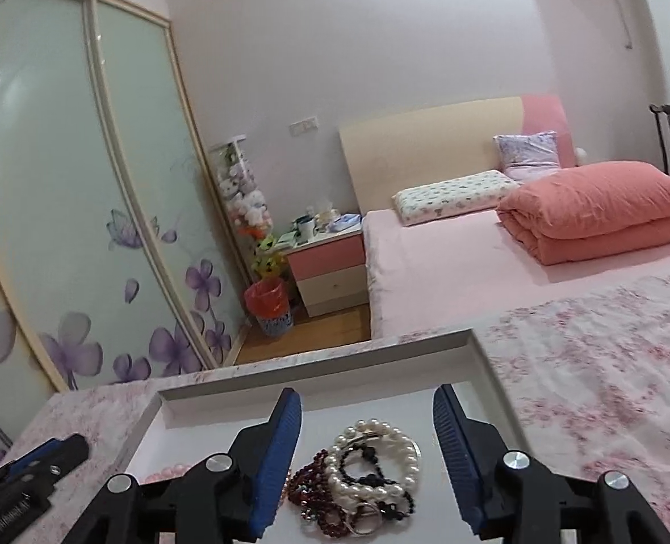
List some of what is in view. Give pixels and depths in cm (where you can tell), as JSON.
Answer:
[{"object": "small metal ring", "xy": [365, 522]}, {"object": "white pearl bracelet", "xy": [377, 458]}, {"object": "dark red bead strand", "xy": [311, 476]}, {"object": "folded coral quilt", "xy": [595, 204], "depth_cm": 86.3}, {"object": "bed", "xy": [454, 255], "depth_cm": 126.2}, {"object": "wardrobe", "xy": [56, 193]}]

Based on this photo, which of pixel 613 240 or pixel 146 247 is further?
pixel 146 247

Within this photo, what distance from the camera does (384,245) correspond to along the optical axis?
1572 mm

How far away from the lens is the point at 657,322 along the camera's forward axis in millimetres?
226

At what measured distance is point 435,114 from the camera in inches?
75.06

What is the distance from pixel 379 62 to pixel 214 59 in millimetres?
1066

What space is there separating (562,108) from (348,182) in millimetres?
1572

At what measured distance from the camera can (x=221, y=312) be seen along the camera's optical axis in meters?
1.948

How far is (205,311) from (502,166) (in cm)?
192.9

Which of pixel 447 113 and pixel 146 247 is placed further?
pixel 447 113

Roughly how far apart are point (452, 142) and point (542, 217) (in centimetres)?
119.5

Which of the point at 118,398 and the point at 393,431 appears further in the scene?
the point at 118,398

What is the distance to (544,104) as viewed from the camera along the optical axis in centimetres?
178.6

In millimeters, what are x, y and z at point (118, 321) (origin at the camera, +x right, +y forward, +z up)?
(-848, 1170, -168)

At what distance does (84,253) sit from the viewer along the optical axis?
106.8cm

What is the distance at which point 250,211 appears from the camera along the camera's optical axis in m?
2.059

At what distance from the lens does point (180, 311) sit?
1.567m

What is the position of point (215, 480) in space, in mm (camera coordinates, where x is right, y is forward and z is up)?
(-29, 66, -46)
